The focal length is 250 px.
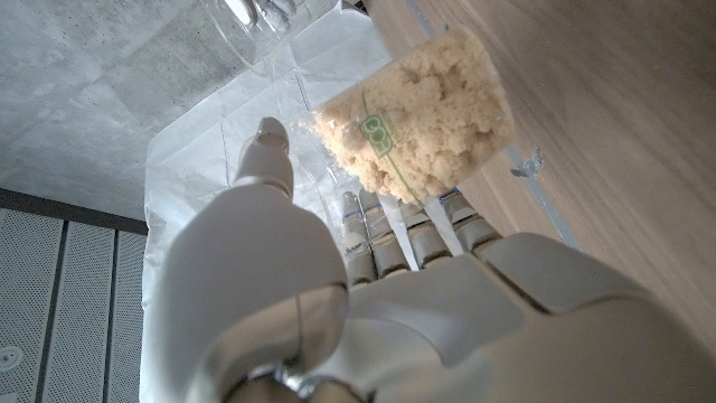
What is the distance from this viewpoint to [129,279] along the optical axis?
1.281m

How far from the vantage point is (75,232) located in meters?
1.175

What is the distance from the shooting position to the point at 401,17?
42.3 cm

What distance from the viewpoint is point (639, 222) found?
137 millimetres

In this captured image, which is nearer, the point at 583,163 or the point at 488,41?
the point at 583,163

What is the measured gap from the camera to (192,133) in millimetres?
877

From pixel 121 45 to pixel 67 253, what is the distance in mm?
953

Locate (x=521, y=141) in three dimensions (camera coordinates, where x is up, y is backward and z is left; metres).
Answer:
(0.053, -0.218, -0.148)

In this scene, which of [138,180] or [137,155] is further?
[138,180]

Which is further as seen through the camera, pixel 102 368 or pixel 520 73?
pixel 102 368

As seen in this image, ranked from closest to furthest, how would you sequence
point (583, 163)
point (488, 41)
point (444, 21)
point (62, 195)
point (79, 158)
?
1. point (583, 163)
2. point (488, 41)
3. point (444, 21)
4. point (79, 158)
5. point (62, 195)

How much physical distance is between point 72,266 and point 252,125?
1111 mm

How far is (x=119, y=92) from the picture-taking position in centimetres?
84.1

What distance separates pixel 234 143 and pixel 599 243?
0.846 m

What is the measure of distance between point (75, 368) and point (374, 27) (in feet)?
5.302

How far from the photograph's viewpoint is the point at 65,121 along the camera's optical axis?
0.872 metres

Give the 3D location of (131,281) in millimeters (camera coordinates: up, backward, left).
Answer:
(-349, -1285, 1141)

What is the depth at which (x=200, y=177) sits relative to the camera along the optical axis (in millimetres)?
791

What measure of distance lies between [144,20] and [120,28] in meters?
0.071

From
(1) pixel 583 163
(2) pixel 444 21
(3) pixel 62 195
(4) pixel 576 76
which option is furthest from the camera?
(3) pixel 62 195

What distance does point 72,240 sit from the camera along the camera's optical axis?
3.791 feet

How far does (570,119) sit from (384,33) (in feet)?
1.917

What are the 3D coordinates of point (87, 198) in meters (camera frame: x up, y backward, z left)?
(0.041, -1.188, 1.263)
